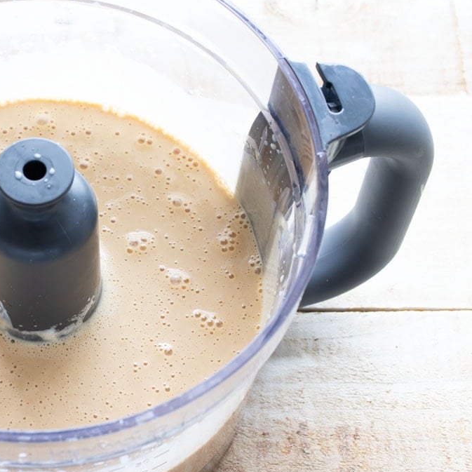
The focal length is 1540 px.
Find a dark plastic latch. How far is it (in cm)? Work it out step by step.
Position in the image: (336, 102)
Endpoints: (320, 63), (351, 135)
Span in the image = √((351 − 320)² + (135 − 63)²) = 78 px
Actual span ≈ 2.7 cm
Distance from the camera = focal length × actual span ÷ span in the image = 1540 × 2.7 ÷ 78 = 53.3 cm
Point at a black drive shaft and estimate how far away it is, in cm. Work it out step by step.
Position in the image: (38, 243)
Endpoints: (33, 138), (41, 340)
Span in the image = √((41 − 33)² + (340 − 138)²) = 202 px
Actual span ≈ 7.1 cm
Distance from the camera = focal length × actual span ÷ span in the image = 1540 × 7.1 ÷ 202 = 54.1 cm
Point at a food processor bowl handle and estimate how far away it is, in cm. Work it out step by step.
Position in the image: (382, 177)
Endpoints: (362, 282), (368, 85)
Span in the image = √((368 − 362)² + (282 − 85)²) = 197 px
Actual span ≈ 7.1 cm
Distance from the camera = focal length × actual span ÷ span in the image = 1540 × 7.1 ÷ 197 = 55.5 cm
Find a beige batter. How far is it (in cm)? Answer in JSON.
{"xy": [140, 255], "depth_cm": 60.6}
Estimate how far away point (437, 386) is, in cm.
62.2
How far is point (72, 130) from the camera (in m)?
0.639
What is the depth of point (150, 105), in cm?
64.7
